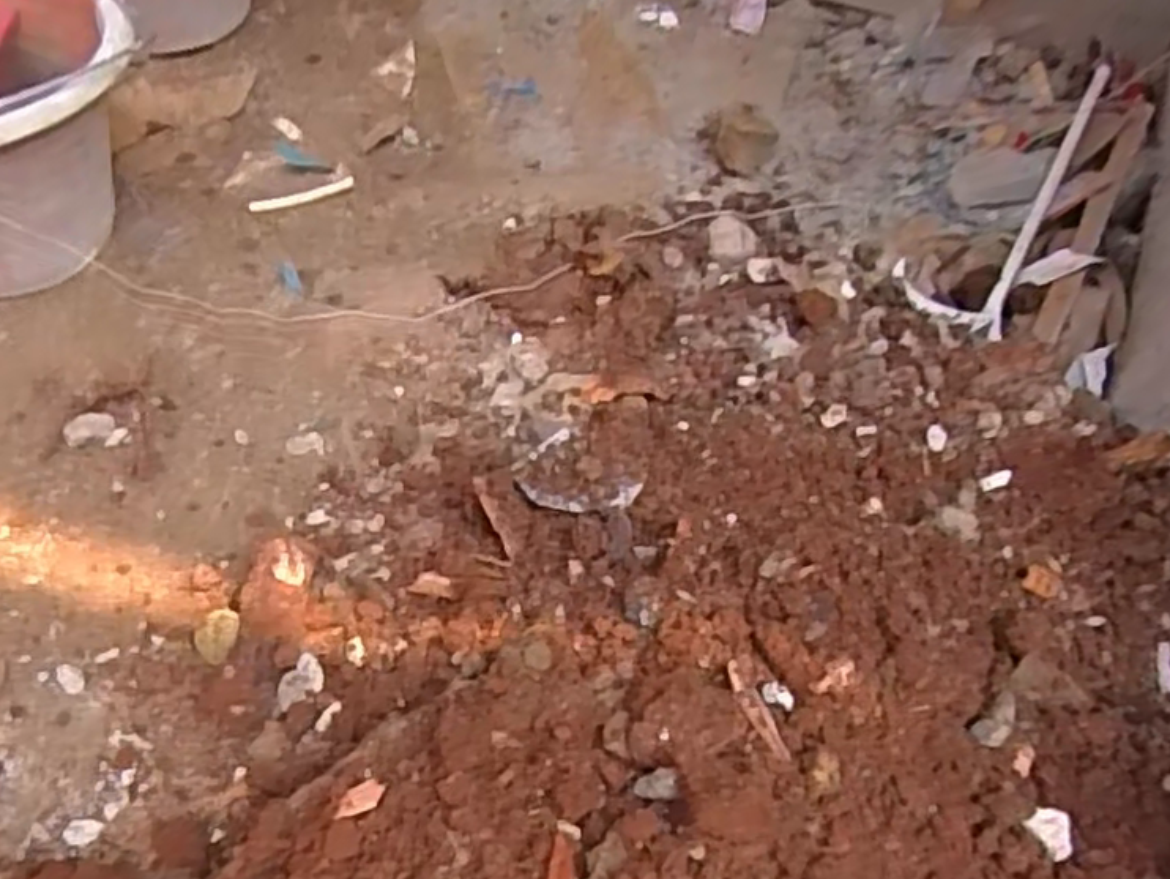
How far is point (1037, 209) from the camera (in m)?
0.810
